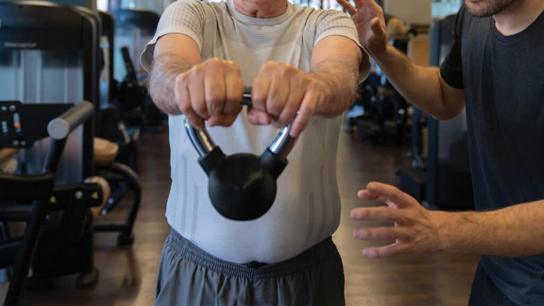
breadth of the black kettlebell at (242, 173) (meters)	0.16
the black kettlebell at (242, 173)/the black cylindrical grip at (69, 120) farther from lens	black cylindrical grip
